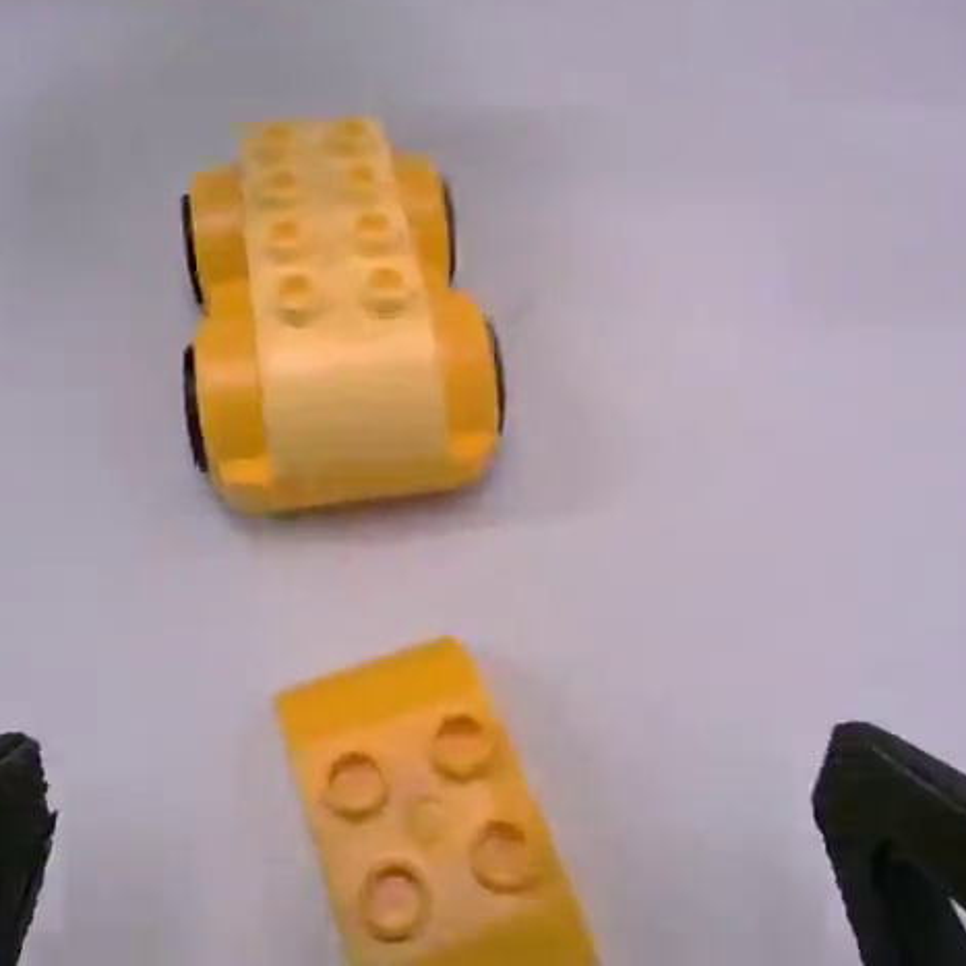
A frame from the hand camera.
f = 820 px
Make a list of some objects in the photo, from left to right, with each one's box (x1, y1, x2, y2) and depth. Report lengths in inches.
1. yellow toy brick: [184, 118, 505, 513], 5.7 in
2. yellow toy brick: [277, 639, 598, 966], 4.5 in

